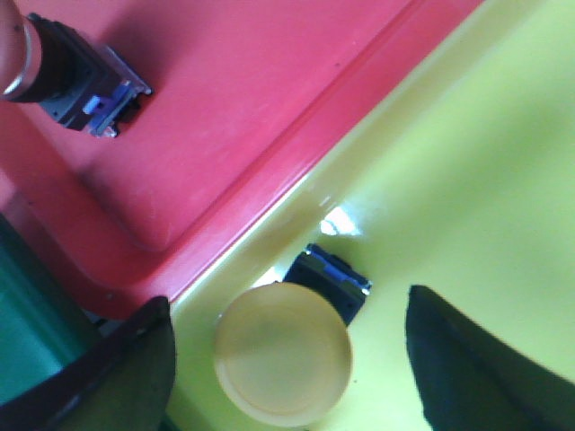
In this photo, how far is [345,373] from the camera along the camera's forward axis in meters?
0.12

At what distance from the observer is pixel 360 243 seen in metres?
0.19

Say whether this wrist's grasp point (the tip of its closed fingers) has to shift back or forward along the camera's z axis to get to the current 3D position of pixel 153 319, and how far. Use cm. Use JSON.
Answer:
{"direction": "back", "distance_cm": 1.9}

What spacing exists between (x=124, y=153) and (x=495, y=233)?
168 mm

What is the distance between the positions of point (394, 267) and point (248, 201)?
0.07 metres

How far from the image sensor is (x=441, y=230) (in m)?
0.18

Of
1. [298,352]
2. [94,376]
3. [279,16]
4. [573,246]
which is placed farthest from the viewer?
[279,16]

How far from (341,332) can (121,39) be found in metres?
0.17

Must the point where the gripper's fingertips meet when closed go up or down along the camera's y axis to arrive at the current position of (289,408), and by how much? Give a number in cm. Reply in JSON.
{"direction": "down", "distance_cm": 2.2}

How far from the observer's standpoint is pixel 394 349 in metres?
0.19

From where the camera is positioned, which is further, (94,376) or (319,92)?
(319,92)

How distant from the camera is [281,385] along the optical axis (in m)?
0.12

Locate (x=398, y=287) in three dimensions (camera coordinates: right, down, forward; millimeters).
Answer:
(48, 35, 187)

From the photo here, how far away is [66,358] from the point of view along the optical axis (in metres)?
0.15

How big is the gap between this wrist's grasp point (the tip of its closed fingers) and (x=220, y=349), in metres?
0.02

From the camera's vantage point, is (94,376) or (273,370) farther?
(273,370)

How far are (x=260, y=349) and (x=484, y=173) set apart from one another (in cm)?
11.6

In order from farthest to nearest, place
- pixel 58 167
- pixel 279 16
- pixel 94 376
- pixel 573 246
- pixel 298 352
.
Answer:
1. pixel 58 167
2. pixel 279 16
3. pixel 573 246
4. pixel 298 352
5. pixel 94 376

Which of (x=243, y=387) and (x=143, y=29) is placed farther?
(x=143, y=29)

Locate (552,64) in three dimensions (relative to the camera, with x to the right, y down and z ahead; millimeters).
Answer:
(102, -54, 170)

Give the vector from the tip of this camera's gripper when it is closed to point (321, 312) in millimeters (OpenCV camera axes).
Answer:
(7, -3, 1)

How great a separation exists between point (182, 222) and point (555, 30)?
0.17 metres

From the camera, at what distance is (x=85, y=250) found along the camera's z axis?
0.19 metres

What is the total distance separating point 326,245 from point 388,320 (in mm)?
41

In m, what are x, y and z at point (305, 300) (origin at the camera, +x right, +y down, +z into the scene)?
(0.006, 0.026, 0.118)

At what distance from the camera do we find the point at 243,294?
12.3 centimetres

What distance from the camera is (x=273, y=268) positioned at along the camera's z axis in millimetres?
197
